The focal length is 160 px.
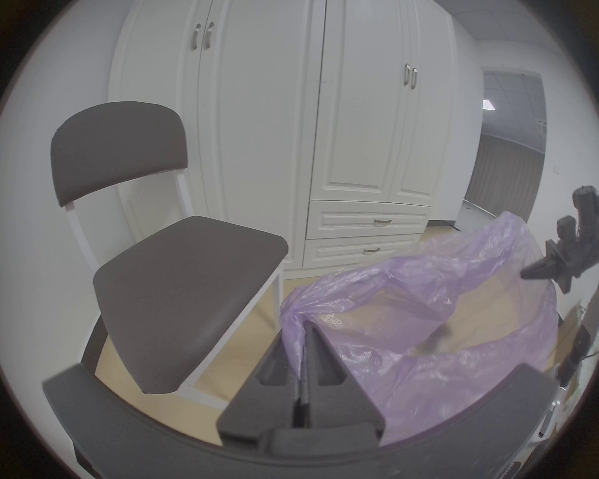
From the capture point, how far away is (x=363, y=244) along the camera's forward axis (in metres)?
0.833

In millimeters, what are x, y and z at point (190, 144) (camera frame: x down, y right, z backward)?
(-320, -365, -428)

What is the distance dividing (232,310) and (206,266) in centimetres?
11.2

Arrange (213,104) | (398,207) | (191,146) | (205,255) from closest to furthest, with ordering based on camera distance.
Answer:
(205,255), (213,104), (191,146), (398,207)

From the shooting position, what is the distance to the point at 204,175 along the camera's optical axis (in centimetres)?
49.7

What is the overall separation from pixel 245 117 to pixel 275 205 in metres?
0.329

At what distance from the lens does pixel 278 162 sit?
533 millimetres

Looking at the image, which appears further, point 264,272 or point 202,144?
point 202,144

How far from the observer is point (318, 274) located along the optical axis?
889 millimetres

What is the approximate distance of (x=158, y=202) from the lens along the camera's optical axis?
1.613 feet

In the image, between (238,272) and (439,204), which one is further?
(439,204)

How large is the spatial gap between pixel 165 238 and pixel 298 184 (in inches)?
18.45

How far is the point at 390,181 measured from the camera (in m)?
0.666

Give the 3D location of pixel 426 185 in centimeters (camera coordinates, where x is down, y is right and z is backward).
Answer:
(-30.1, 69.9, -72.0)

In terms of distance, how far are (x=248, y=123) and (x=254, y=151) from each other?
96 mm

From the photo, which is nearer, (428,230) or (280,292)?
(280,292)

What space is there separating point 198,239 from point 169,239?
0.085 meters

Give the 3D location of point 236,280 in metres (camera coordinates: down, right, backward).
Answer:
(0.067, -0.105, -0.258)

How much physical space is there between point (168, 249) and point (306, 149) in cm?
51.9

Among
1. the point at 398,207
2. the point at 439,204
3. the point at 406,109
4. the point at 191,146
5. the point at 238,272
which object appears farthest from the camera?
the point at 439,204

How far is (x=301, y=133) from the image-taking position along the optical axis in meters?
0.496

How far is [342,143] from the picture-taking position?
21.27 inches

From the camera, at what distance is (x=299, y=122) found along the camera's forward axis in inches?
18.67
